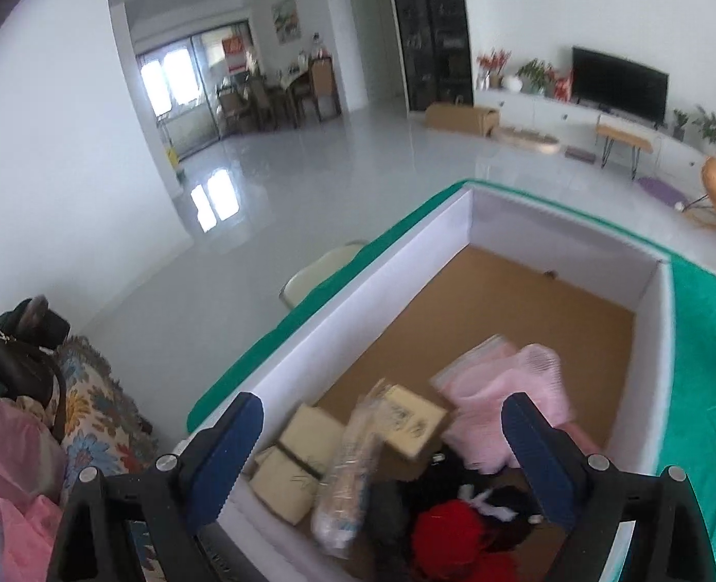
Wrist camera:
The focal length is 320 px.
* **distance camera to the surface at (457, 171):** 196.8 cm.
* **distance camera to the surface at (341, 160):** 240.9 cm.
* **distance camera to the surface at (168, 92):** 321.3 cm.
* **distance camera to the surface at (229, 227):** 189.8 cm.
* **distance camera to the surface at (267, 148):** 313.9 cm.
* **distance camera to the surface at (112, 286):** 145.5 cm.
